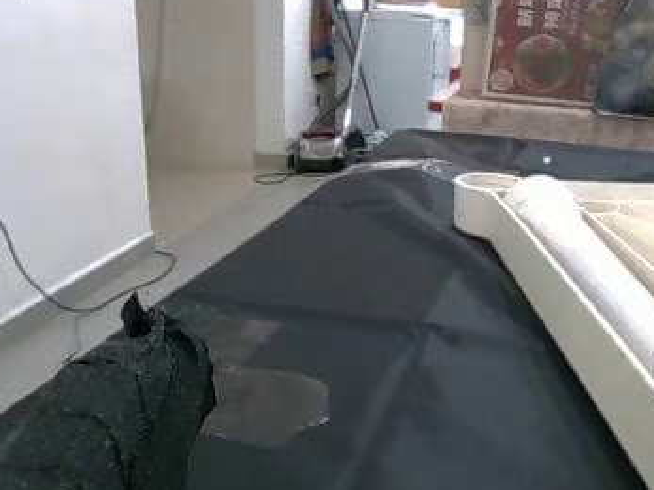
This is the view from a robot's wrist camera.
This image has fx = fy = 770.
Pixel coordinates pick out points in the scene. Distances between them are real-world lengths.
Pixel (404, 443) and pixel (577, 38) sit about 103 cm from each other.
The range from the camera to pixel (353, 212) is 59 cm.
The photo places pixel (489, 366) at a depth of 36 cm.
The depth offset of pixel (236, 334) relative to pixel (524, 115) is -82 cm.
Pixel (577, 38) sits 118 cm from the camera.
